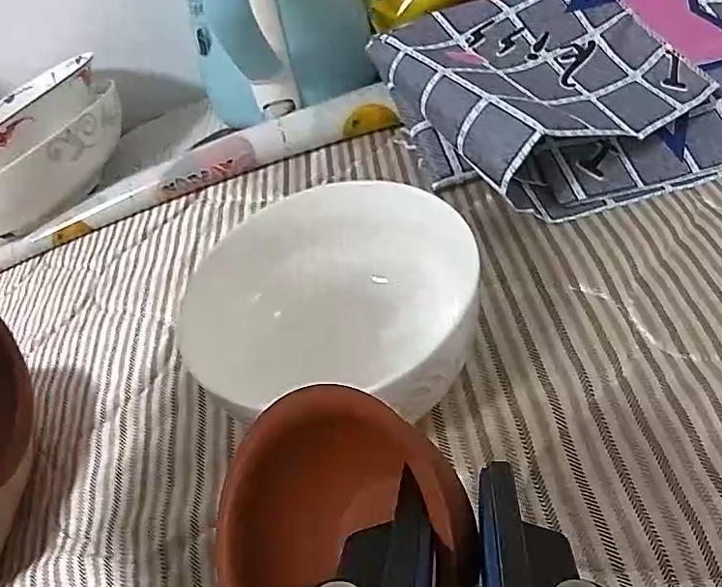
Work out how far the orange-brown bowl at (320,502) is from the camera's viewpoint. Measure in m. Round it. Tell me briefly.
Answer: The camera is 0.13 m from the orange-brown bowl at (320,502).
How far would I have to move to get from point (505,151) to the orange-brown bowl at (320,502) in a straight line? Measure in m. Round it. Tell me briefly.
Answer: Around 0.20 m, point to point.
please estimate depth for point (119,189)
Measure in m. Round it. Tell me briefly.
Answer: Roughly 0.42 m.
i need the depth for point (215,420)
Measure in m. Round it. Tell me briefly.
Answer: I'd say 0.27 m.
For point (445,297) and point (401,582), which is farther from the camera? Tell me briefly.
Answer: Point (445,297) is further away.
